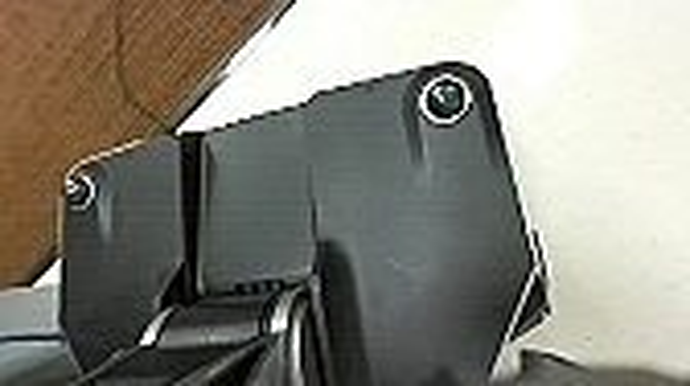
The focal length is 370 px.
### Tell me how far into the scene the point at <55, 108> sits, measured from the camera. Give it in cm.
93.2 centimetres

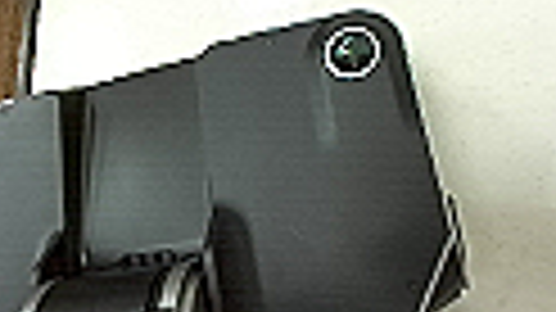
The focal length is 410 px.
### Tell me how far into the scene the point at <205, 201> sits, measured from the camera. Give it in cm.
46.0 centimetres

